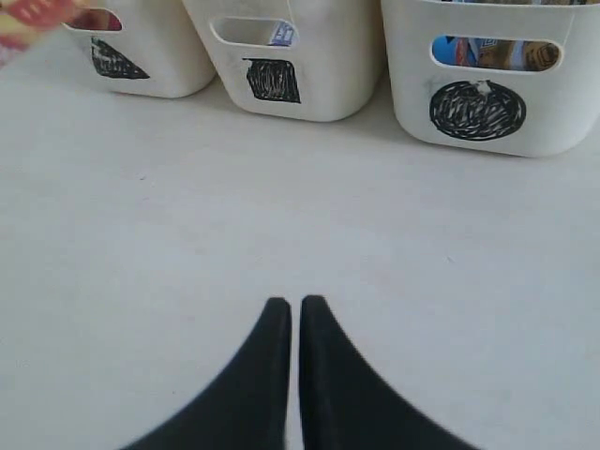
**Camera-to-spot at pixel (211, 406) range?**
3 inches

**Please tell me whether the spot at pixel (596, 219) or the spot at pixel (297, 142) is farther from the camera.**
The spot at pixel (297, 142)

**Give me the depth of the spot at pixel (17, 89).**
24 inches

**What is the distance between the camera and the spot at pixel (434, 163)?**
16 inches

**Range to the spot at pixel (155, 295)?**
15 inches

